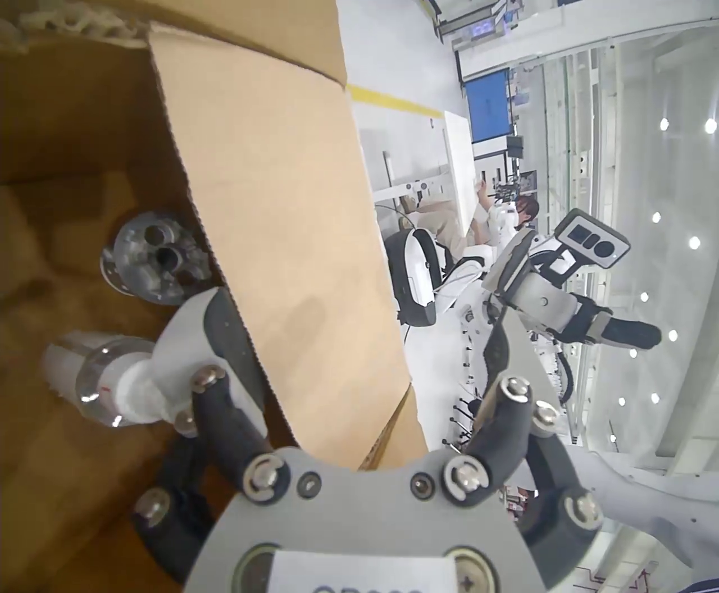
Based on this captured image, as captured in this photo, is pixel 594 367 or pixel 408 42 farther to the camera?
pixel 594 367

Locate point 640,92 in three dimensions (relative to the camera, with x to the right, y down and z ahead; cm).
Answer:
(616.6, -462.0, 522.1)

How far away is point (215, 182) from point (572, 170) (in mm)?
8802

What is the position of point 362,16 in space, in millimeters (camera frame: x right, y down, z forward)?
(-38, -2226, 1982)

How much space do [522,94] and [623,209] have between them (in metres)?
3.83

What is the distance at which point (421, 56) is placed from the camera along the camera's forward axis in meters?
3.35

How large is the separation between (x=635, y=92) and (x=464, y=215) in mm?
7940

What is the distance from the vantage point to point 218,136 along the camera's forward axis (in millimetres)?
96

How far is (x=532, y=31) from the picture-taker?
4.70m

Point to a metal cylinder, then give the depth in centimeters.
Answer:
(154,264), 17.5 centimeters

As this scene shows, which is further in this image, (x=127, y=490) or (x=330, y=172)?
(x=127, y=490)

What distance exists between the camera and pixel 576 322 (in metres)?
0.24

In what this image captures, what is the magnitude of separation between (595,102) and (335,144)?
873.1 centimetres

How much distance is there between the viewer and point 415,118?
3022 millimetres

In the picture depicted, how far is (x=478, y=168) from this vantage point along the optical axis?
2481mm

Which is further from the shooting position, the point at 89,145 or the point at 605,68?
the point at 605,68

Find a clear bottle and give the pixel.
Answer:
(98,382)

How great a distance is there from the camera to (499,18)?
14.222ft

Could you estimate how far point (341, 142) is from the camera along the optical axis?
15.8 centimetres
